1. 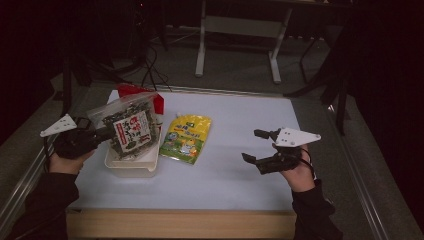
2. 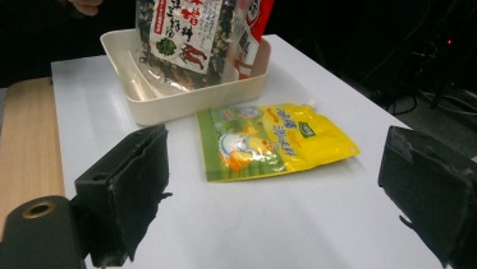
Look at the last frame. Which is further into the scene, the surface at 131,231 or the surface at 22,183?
The surface at 22,183

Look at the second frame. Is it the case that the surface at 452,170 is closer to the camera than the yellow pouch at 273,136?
Yes

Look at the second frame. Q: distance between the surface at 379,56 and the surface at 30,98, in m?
1.487 m

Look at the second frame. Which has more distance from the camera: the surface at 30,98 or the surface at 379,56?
The surface at 379,56

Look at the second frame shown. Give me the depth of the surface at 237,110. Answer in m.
0.419 m

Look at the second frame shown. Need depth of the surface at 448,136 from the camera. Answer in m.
1.463 m

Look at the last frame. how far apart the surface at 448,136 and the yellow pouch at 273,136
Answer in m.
1.536 m

